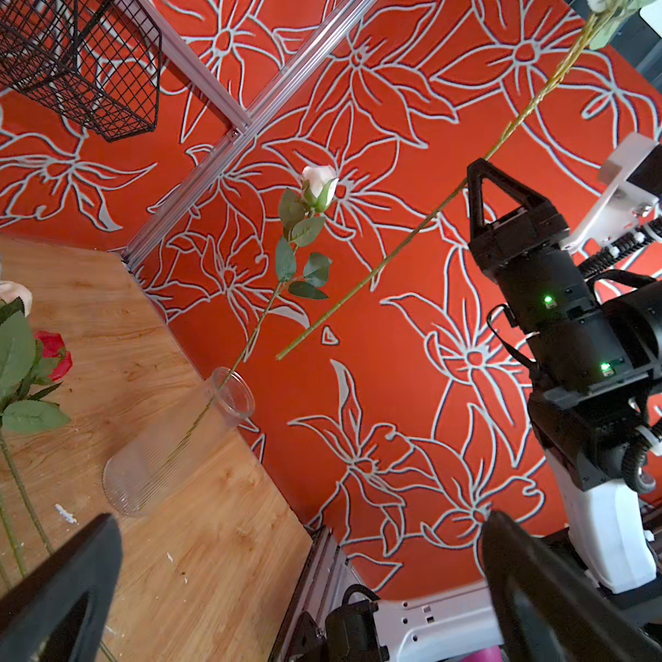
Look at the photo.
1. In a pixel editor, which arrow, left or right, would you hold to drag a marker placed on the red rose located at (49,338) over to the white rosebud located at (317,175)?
right
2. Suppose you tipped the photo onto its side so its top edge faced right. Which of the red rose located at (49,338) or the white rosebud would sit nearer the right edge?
the white rosebud
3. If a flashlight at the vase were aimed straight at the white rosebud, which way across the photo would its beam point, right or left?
right
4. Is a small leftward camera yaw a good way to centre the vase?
yes
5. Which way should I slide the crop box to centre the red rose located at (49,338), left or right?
left
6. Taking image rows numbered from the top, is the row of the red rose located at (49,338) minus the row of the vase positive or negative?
negative
